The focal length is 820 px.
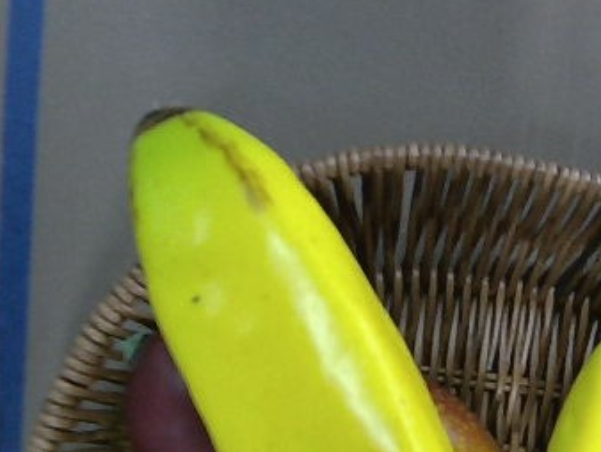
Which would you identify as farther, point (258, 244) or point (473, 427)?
point (473, 427)

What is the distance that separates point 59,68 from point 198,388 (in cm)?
14.6

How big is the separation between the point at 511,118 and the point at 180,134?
144mm

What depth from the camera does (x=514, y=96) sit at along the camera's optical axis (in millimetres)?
268

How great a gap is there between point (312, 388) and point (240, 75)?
148 millimetres

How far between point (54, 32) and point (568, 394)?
19.4cm

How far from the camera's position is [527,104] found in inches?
10.57

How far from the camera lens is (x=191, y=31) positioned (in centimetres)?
26.3

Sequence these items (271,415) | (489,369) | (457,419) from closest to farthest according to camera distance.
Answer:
(271,415)
(457,419)
(489,369)

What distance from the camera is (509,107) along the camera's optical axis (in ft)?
0.880

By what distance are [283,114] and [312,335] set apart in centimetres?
13.7

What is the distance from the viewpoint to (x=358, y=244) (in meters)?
0.248

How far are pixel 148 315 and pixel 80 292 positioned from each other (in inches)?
1.86

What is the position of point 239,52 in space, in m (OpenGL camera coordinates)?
(-0.019, 0.054, -0.264)

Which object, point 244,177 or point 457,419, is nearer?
point 244,177

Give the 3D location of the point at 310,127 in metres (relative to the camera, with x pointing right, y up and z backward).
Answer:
(0.003, 0.031, -0.266)

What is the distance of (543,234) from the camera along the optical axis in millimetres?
240

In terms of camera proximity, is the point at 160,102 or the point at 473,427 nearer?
the point at 473,427

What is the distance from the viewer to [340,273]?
146mm

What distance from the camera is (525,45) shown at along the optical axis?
0.268m

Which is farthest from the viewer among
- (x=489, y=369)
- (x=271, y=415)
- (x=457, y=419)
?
(x=489, y=369)

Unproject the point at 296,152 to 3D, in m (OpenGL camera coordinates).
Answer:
(-0.001, 0.023, -0.266)

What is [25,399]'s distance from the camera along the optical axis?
26.5 centimetres
